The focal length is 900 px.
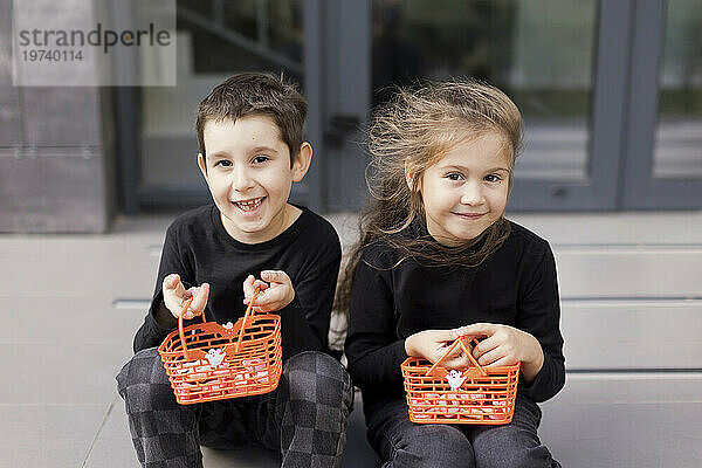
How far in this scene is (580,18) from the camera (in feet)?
13.1

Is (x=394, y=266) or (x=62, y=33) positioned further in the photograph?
(x=62, y=33)

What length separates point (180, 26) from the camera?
12.9ft

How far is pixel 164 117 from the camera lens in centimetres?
398

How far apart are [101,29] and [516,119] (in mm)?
2437

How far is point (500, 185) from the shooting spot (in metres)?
1.61

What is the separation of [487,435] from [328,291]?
1.33 ft

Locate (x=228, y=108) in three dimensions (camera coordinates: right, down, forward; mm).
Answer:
(-222, -228, 1626)

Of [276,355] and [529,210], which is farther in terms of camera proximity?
[529,210]

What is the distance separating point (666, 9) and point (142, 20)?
223cm

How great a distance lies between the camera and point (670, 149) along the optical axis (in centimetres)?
416

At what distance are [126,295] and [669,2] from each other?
2.58 metres

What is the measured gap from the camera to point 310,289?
5.63ft

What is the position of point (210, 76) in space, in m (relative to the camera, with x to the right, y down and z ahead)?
(-0.62, -0.70, 3.97)

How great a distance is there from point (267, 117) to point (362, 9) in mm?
2262

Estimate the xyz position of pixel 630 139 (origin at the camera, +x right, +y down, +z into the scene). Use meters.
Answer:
(1.22, -0.41, 3.92)

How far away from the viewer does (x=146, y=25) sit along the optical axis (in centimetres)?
388

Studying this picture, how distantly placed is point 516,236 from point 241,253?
0.53 metres

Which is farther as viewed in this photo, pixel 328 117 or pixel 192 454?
pixel 328 117

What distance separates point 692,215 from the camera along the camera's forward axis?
3.93 metres

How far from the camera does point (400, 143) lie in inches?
67.7
